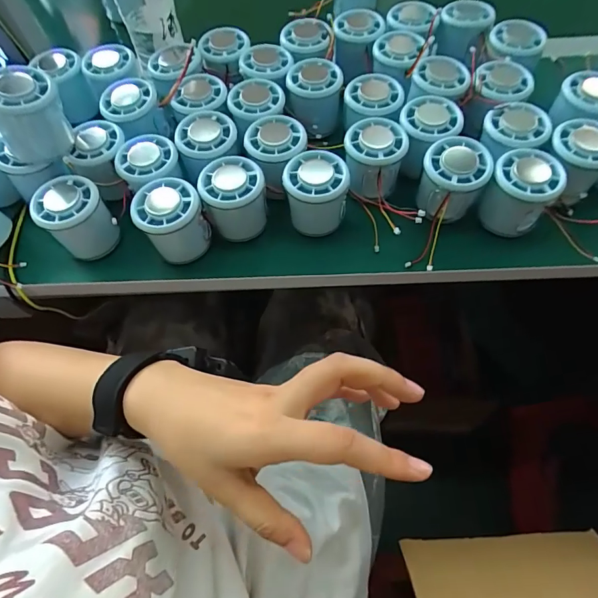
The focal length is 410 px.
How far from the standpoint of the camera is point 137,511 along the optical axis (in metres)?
0.225

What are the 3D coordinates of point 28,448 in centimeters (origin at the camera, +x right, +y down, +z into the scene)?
(-16.0, 8.8, 24.0)

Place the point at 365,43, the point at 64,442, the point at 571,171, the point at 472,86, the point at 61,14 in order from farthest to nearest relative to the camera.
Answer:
the point at 61,14, the point at 365,43, the point at 472,86, the point at 571,171, the point at 64,442

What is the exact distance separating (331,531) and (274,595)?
0.063 meters

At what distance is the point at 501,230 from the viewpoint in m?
0.376

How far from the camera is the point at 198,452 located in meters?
0.224

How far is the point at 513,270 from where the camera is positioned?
371mm

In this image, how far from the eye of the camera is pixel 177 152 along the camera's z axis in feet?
1.230

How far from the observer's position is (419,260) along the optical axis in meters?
0.373

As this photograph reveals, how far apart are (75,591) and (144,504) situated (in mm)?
70

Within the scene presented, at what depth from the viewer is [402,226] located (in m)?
0.372

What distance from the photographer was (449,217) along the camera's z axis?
383 mm

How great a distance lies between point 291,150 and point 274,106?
0.066 metres

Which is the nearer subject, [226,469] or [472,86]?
[226,469]

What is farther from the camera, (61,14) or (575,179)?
(61,14)

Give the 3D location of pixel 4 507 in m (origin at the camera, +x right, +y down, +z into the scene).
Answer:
(-0.137, 0.098, 0.190)

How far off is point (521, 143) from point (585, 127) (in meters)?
0.065

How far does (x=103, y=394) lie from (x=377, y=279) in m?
0.245

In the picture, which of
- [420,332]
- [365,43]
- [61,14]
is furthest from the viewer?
[61,14]

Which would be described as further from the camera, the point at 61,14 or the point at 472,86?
the point at 61,14

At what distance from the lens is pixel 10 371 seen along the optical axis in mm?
303

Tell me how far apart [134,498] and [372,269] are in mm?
255

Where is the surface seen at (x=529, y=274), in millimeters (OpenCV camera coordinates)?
(217, -23, 382)
